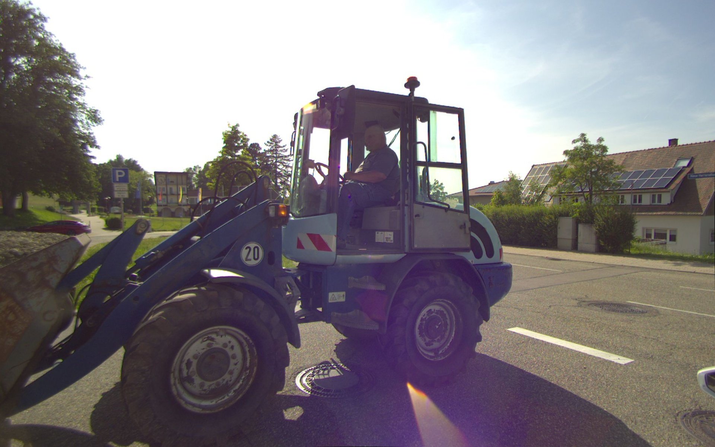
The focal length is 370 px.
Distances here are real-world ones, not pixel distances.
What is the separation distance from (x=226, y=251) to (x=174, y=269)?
2.57ft

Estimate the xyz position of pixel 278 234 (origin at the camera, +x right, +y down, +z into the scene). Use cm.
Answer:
(-71, 7, 322)

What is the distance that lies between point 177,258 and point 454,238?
2473 millimetres

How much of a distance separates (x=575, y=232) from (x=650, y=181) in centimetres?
2514

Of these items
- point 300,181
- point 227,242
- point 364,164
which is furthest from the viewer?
point 364,164

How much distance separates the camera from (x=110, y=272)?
282 cm

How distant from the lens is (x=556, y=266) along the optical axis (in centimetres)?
1174

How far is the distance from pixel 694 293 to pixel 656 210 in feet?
106

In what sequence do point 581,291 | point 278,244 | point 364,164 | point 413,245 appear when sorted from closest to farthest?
point 278,244
point 413,245
point 364,164
point 581,291

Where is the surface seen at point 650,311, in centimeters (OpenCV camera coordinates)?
(489, 139, 617)

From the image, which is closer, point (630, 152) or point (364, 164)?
point (364, 164)

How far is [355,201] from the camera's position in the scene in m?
3.61

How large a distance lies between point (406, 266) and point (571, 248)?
636 inches

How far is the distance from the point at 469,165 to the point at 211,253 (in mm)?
2479

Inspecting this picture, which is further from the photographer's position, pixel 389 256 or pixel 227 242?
pixel 389 256

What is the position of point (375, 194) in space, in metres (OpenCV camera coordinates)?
(0.15, -0.30, 3.68)

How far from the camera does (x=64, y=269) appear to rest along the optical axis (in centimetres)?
207

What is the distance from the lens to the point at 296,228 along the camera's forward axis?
3332 millimetres

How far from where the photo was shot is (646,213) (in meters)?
34.2

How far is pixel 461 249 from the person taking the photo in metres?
3.62

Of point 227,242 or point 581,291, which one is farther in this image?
point 581,291

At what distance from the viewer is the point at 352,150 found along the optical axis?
342 cm

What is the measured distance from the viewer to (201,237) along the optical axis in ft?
10.4
